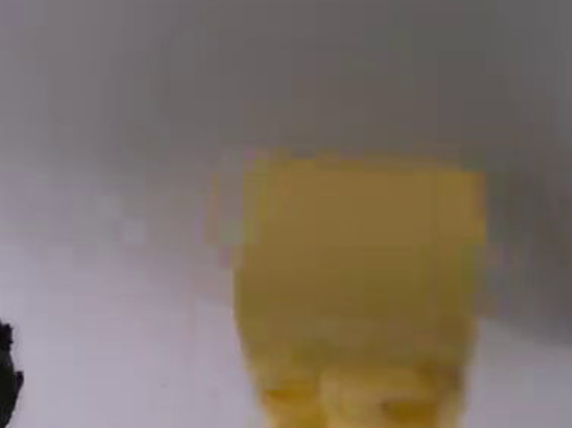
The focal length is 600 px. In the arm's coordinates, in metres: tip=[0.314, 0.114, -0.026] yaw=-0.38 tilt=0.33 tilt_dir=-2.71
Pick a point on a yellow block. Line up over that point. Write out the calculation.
Yellow block: pixel (361, 275)
Going straight down, the gripper lands at: (297, 348)
Error right in the picture ≈ 0.009 m
Error up in the picture ≈ 0.022 m
Picture right, in the arm's axes = (cos(yaw), sin(yaw)) = (cos(-0.38), sin(-0.38)) = (0.929, -0.371)
Picture up, in the arm's axes = (-sin(yaw), cos(yaw)) = (0.371, 0.929)
Move = error right · picture right + error up · picture up = 0.009 · (0.929, -0.371) + 0.022 · (0.371, 0.929) = (0.017, 0.017) m
Goal = tip + move = (0.314, 0.114) + (0.017, 0.017) = (0.331, 0.131) m
Length of the move = √(0.017² + 0.017²) = 0.024 m
Lined up to begin with (within 0.02 m)? 0.024 ≥ 0.02, so no
